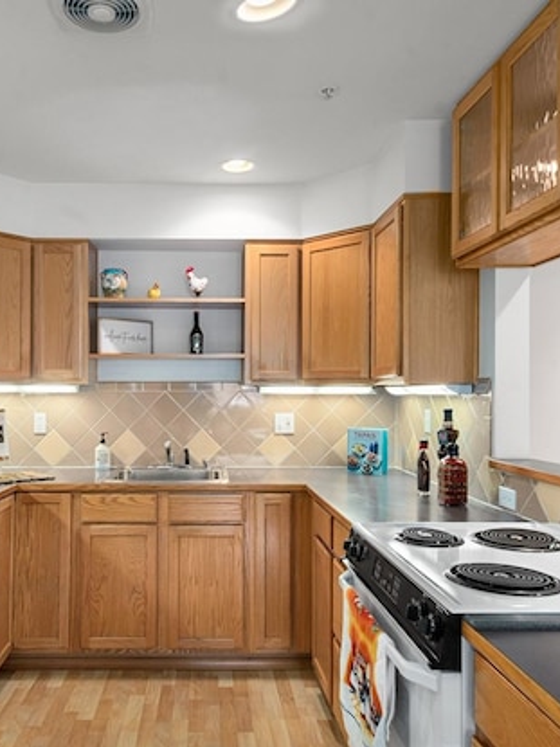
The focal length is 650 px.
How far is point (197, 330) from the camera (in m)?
3.715
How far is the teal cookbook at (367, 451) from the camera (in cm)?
347.9
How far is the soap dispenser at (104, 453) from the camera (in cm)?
360.7
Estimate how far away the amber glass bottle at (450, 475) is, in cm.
252.9
